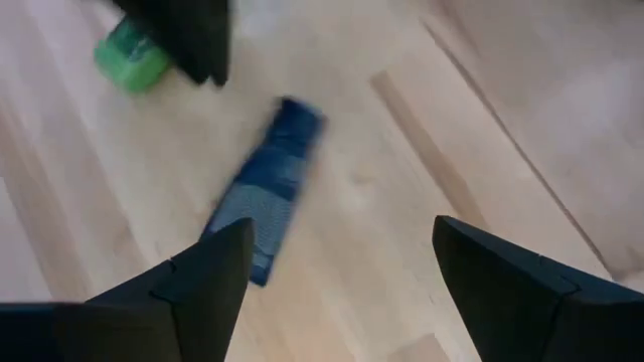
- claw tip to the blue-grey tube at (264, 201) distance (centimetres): 8
